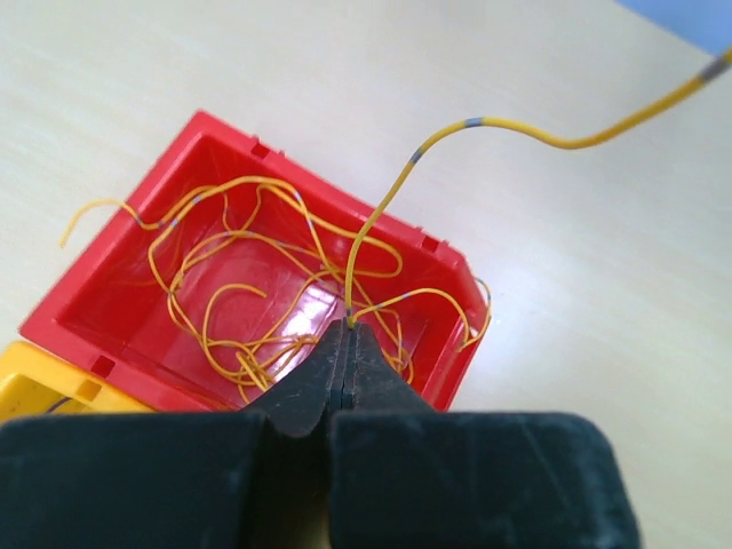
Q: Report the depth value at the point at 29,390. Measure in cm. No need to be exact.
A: 17 cm
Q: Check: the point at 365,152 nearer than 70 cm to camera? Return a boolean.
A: true
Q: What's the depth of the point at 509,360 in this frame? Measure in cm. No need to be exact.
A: 28 cm
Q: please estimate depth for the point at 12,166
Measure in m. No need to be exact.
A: 0.26 m
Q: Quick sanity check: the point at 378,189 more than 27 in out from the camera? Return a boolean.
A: false
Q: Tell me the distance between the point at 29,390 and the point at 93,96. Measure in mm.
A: 192 mm
